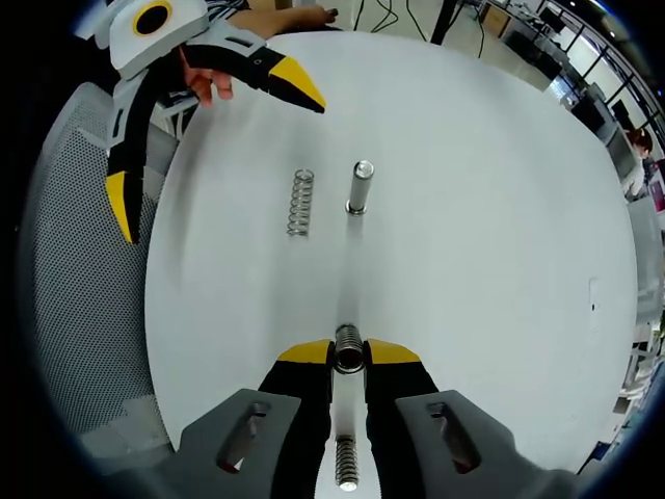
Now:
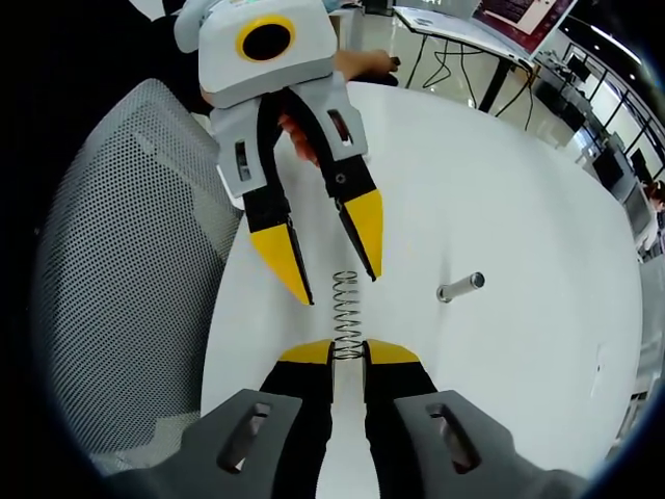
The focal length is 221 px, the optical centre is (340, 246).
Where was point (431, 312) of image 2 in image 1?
[339, 224]
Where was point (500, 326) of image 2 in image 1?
[442, 240]
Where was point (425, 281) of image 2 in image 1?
[329, 191]
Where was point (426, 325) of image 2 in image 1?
[334, 240]
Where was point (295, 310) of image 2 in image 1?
[201, 242]
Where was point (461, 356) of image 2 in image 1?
[388, 276]
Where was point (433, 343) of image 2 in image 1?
[346, 261]
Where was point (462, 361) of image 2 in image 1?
[391, 283]
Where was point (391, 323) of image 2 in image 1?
[291, 241]
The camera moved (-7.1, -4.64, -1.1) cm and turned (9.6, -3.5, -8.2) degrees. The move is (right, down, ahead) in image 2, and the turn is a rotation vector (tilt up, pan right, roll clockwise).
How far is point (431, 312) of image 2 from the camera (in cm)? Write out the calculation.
Match in image 1: (339, 224)
Lens distortion: too large to triangulate
Depth ≈ 17.8 cm
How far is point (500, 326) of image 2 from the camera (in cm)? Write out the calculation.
Match in image 1: (442, 240)
Lens distortion: too large to triangulate
Depth ≈ 16.8 cm
